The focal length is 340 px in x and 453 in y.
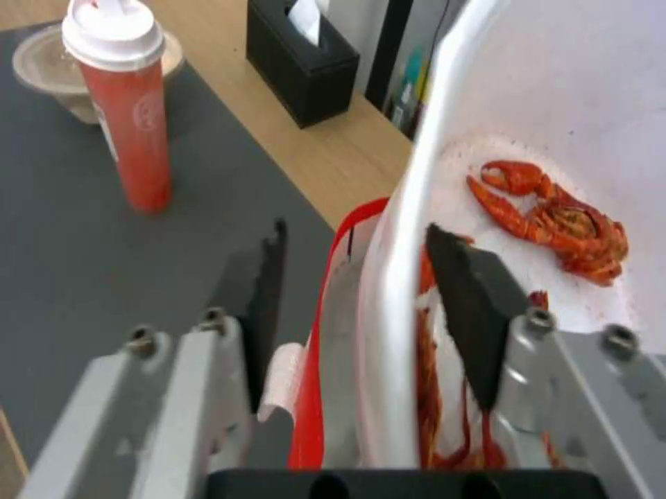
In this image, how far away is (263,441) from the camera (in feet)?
1.221

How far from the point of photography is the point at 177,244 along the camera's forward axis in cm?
45.8

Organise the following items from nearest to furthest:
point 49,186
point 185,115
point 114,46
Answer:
1. point 114,46
2. point 49,186
3. point 185,115

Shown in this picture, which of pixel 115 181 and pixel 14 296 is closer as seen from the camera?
pixel 14 296

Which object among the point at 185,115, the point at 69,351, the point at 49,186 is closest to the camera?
the point at 69,351

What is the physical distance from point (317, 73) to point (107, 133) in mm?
332

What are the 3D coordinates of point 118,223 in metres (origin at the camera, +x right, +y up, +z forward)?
(-0.292, 0.027, 0.451)

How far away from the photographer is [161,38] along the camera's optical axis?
0.359m

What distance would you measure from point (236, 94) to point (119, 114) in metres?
0.300

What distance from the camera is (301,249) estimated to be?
1.658 ft

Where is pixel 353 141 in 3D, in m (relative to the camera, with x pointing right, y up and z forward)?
(0.037, 0.160, 0.658)

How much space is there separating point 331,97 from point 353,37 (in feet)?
0.900

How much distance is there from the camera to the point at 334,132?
0.657 meters

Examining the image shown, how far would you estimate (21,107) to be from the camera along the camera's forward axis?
49.8 cm

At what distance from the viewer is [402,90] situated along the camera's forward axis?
93.8 cm

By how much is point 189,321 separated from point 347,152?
36.7 cm

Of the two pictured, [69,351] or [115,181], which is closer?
[69,351]

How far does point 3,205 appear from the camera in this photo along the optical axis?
1.388ft

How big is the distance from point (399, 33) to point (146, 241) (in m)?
0.661

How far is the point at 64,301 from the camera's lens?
0.388 metres

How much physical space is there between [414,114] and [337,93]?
1.208ft

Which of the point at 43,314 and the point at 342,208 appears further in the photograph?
the point at 342,208

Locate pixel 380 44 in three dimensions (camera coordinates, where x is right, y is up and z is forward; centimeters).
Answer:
(11.3, 38.0, 82.0)
